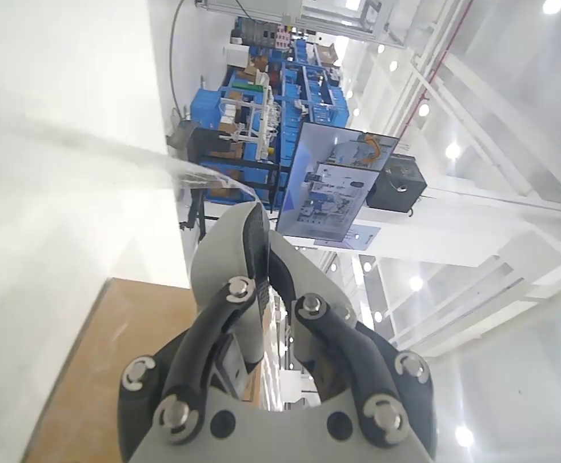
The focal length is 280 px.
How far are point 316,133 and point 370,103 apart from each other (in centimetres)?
448.6

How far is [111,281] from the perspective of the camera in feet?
0.850

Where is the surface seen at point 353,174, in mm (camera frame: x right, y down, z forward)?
(658, -509, 2442)

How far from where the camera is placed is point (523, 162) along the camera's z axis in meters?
4.039

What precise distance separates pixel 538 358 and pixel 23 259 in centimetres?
577.8

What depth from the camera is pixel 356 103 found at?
594.6 cm

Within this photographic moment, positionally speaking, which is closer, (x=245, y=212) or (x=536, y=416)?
(x=245, y=212)

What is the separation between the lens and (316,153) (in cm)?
230.7

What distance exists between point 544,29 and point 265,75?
3.822 meters

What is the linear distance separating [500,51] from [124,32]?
18.390 ft

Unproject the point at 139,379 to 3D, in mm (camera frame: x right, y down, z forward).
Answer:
(-37, 38, 69)

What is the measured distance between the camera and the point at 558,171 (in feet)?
11.661

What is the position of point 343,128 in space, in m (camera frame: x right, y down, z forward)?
(0.491, -0.809, 2.132)

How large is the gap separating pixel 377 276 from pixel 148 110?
6.034 meters

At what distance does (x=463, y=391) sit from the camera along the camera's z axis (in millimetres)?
4282

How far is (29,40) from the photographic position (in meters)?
0.129

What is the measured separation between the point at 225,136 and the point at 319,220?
4.128 feet

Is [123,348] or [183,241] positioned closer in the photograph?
[123,348]

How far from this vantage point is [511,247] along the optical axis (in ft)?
13.963

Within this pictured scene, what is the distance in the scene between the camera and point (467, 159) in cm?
481.2

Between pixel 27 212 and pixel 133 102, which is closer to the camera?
pixel 27 212

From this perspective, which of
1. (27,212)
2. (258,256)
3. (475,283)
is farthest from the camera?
(475,283)

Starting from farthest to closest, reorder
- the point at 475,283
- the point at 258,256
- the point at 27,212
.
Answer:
1. the point at 475,283
2. the point at 27,212
3. the point at 258,256
